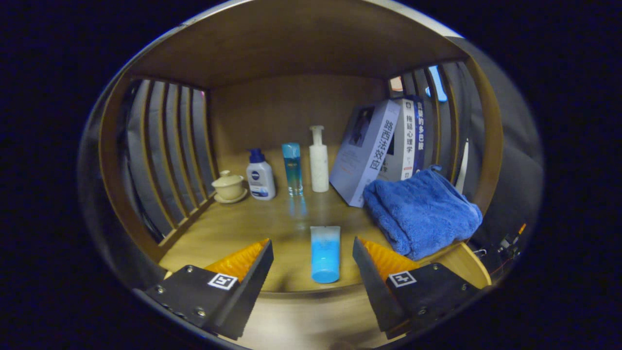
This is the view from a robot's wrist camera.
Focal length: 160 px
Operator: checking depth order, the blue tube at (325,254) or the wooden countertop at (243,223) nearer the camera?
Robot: blue tube
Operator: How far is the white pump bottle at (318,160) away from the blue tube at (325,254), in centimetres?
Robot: 26.8
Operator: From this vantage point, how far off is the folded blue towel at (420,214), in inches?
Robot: 6.8
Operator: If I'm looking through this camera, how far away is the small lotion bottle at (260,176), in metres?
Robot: 0.348
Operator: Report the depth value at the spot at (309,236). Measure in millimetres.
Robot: 239
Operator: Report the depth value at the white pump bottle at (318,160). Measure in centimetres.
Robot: 38.1
